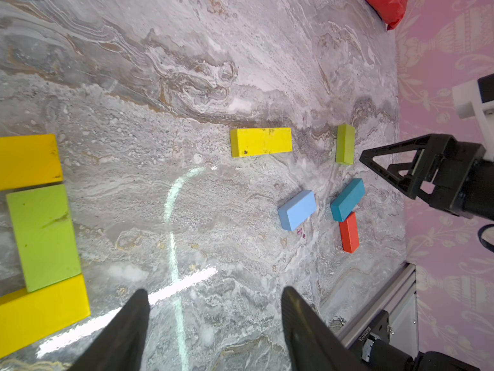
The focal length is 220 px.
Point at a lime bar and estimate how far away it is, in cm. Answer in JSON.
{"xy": [43, 236], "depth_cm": 13.9}
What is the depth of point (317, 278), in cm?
33.7
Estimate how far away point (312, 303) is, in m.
0.329
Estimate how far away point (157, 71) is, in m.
0.195
